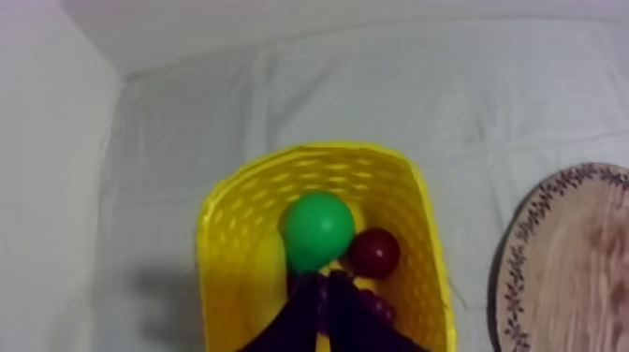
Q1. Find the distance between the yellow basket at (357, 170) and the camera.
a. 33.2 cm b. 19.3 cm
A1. a

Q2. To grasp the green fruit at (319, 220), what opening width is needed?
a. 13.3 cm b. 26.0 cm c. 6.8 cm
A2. c

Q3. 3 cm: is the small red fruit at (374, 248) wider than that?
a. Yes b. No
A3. a

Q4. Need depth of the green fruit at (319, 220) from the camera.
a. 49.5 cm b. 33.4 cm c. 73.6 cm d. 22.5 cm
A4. b

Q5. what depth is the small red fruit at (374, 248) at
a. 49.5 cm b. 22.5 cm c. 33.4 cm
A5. c

